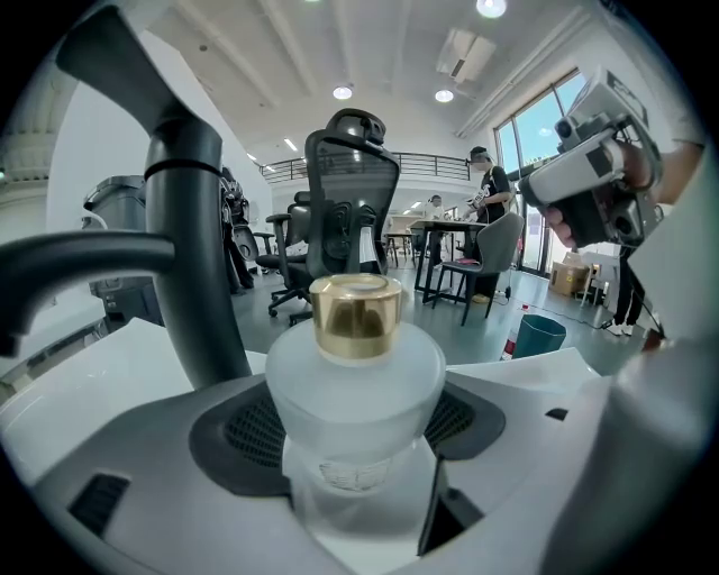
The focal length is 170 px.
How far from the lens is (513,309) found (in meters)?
1.279

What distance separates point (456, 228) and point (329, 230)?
118.5cm

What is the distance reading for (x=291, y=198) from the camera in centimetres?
532.7

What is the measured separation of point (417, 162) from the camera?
467.4 cm

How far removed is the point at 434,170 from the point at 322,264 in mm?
6182

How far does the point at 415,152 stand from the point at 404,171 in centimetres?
76.9

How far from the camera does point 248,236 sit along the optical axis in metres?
1.744

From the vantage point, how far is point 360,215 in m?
0.685

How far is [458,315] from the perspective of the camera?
1265mm

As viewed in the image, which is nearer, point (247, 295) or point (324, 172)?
point (324, 172)

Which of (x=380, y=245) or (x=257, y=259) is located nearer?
(x=380, y=245)

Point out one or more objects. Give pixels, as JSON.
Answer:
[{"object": "faucet", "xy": [184, 225]}, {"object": "bottle", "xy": [354, 394]}]

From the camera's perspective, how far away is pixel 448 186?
15.313ft

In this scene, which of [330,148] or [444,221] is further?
[444,221]

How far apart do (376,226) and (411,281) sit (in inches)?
67.70

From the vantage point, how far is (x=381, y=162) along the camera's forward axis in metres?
0.660

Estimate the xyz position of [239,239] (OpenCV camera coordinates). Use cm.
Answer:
(-131.9, -54.6, 167.3)

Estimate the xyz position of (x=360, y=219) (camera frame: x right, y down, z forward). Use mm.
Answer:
(17, -291, 694)
